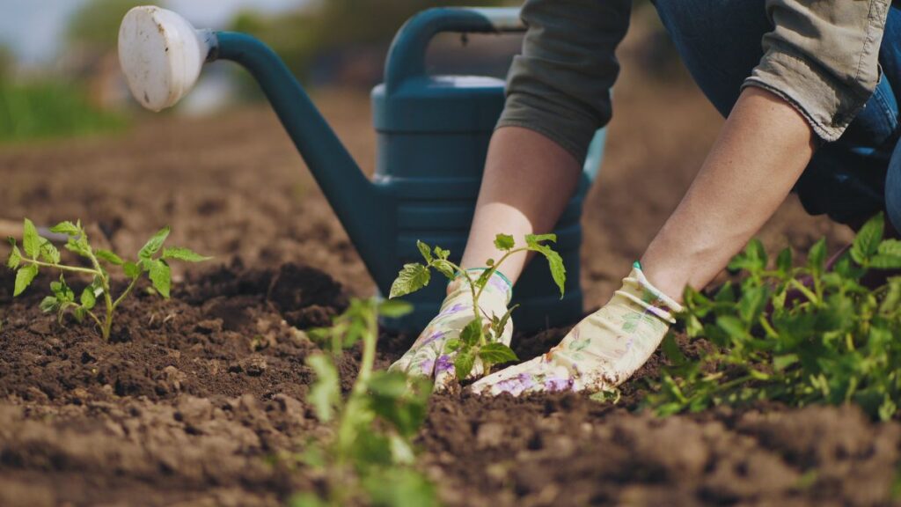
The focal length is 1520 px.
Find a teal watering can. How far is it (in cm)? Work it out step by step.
Location: (407, 147)
Opposite edges: (134, 10), (576, 255)
Size in pixels = sqrt((576 - 134)^2 + (255 - 10)^2) = 505 px
Real size ≈ 54.3 cm
Distance from the camera = focal length * real size / size in pixels = 1520 * 54.3 / 505 = 163.4 cm
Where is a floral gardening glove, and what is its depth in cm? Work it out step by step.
Location: (597, 346)
Opposite edges: (479, 393), (676, 302)
Size in pixels = sqrt((676 - 479)^2 + (393 - 302)^2) = 217 px
Real size ≈ 19.0 cm
Distance from the camera = focal length * real size / size in pixels = 1520 * 19.0 / 217 = 133.1 cm
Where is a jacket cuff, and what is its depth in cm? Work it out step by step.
Location: (810, 92)
Opposite edges: (759, 64), (854, 116)
Size in pixels = sqrt((854 - 759)^2 + (116 - 64)^2) = 108 px
Real size ≈ 9.2 cm
Distance from the camera = focal length * real size / size in pixels = 1520 * 9.2 / 108 = 129.5 cm
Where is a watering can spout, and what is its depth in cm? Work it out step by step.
Location: (322, 150)
Opposite edges: (129, 11), (391, 223)
Size in pixels = sqrt((391 - 129)^2 + (223 - 11)^2) = 337 px
Real size ≈ 34.8 cm
Distance from the camera = focal length * real size / size in pixels = 1520 * 34.8 / 337 = 157.0 cm
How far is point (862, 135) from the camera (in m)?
1.46
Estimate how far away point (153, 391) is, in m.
1.33
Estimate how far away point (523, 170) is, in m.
1.51
